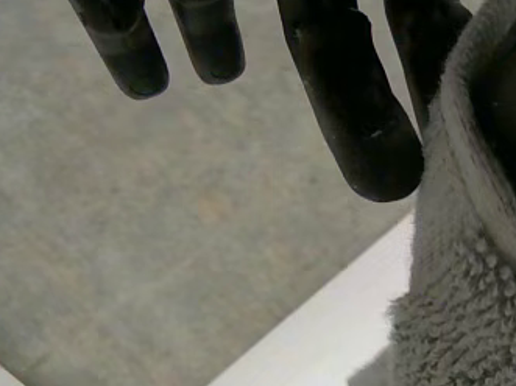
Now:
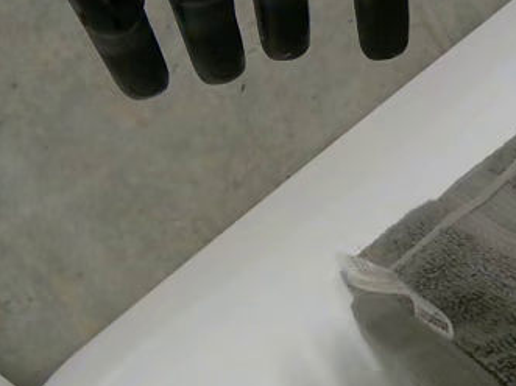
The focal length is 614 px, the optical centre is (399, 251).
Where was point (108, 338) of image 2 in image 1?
out of view
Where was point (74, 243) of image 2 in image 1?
[162, 325]
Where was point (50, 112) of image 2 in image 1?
[145, 212]
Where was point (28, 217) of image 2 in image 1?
[124, 303]
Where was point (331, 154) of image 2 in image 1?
[392, 240]
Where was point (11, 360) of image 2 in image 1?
out of view
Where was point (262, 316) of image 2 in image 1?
out of view
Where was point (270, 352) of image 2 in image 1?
out of view
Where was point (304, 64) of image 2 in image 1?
hidden
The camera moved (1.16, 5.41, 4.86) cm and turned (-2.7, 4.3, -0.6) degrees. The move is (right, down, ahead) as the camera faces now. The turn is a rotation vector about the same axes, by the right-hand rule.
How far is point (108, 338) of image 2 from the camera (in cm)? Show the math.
Same point in image 1: out of view, so can't triangulate
Depth by eye: about 58.6 cm
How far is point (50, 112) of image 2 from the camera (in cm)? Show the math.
Same point in image 1: (145, 212)
Lens distortion: small
With the camera's turn undone = (145, 212) rotated by (2.7, -4.3, 0.6) degrees = (89, 178)
Parallax in y = 178 - 112 = 66 px
Pixels from centre = 178 - 251 = -73 px
Depth = (focal length * move down - pixels from centre * move ahead) / parallax = (614 * 5.41 - (-73) * 4.86) / 66 = (3321.74 - (-354.78)) / 66 = 3676.52 / 66 = 55.7 cm
